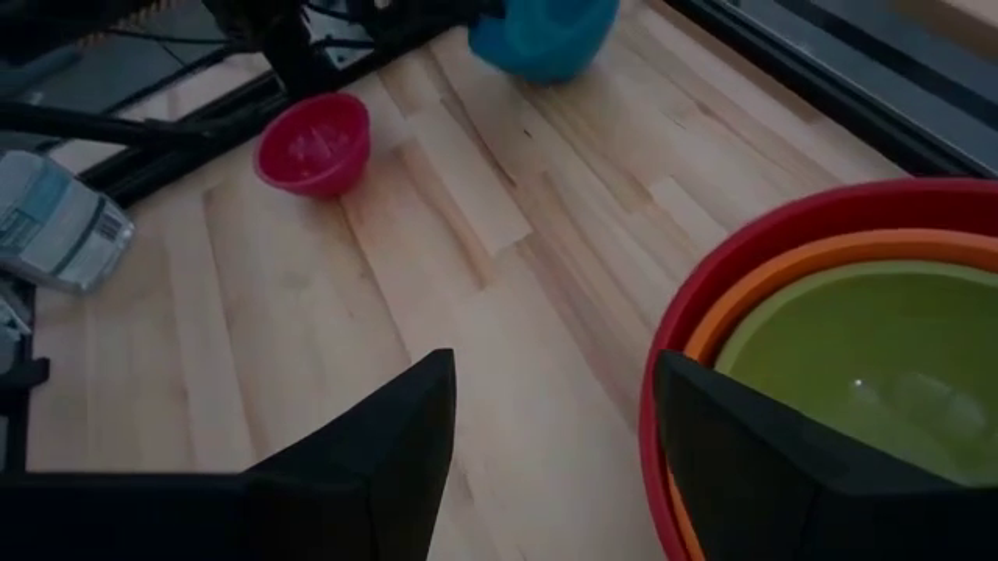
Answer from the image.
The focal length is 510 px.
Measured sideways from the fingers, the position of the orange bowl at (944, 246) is 20.2 centimetres to the right.
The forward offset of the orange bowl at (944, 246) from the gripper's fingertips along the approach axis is 13.8 centimetres.
